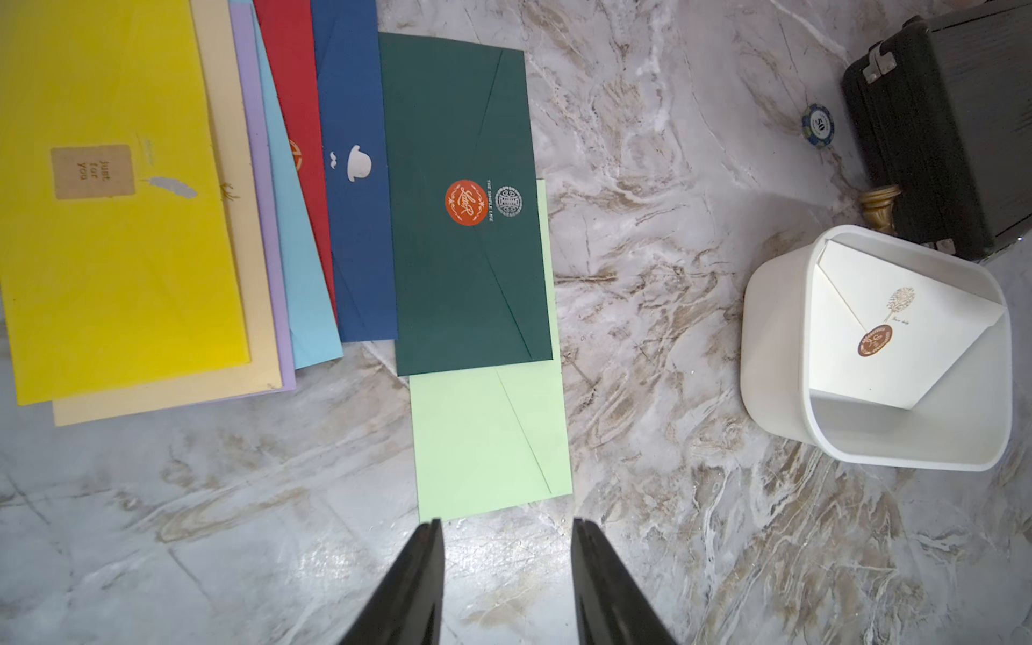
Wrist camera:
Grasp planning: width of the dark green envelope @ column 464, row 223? I'd estimate 4.1 inches.
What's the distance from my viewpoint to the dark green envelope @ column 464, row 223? Somewhere near 10.0 inches.
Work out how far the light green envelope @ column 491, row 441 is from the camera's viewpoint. Its depth is about 10.0 inches.
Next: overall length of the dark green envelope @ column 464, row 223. Maybe 8.7 inches.
